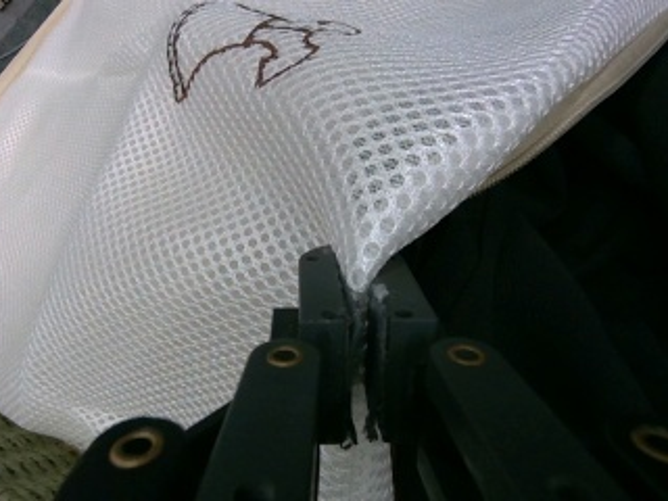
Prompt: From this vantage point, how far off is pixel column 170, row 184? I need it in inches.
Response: Estimated at 7.0 inches.

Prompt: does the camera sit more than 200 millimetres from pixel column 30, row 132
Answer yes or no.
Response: yes

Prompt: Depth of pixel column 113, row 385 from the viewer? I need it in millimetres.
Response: Depth: 199 millimetres.

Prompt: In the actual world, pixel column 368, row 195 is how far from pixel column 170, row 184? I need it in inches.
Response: 4.3 inches or so.

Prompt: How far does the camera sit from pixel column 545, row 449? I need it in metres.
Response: Somewhere near 0.053 metres.

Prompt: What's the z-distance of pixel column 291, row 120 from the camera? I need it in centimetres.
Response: About 13.6 centimetres.

